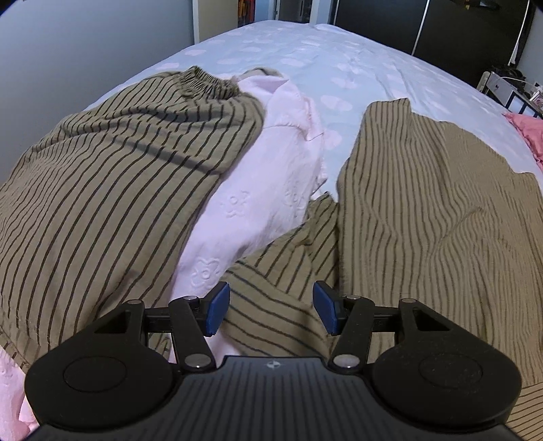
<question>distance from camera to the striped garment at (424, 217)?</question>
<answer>Approx. 30 centimetres</answer>
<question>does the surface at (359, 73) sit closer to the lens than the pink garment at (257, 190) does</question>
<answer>No</answer>
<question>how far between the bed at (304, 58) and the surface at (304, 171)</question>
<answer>Approx. 59 centimetres</answer>
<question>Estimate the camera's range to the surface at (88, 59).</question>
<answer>Approx. 81 centimetres</answer>
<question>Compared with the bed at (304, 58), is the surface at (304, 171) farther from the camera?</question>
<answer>No</answer>
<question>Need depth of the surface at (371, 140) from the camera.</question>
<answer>Approx. 37 centimetres</answer>
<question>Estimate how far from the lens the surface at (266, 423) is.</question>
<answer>Approx. 4 centimetres</answer>
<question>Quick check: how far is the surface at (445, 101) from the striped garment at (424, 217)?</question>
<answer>Approx. 64 centimetres</answer>
